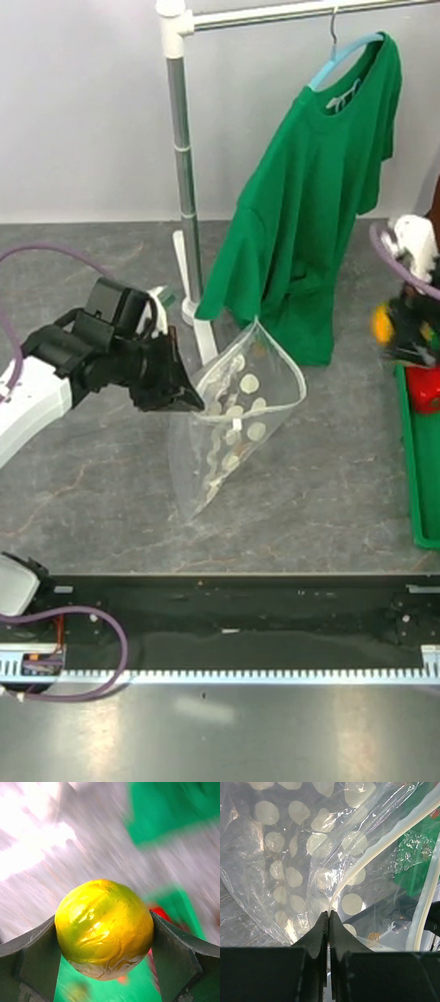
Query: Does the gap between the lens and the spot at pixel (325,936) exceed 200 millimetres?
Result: No.
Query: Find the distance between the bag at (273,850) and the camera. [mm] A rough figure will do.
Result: 268 millimetres.
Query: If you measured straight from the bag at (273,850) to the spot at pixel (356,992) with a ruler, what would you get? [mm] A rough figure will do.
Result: 266 millimetres.
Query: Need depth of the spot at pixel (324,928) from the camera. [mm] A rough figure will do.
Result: 110 millimetres.
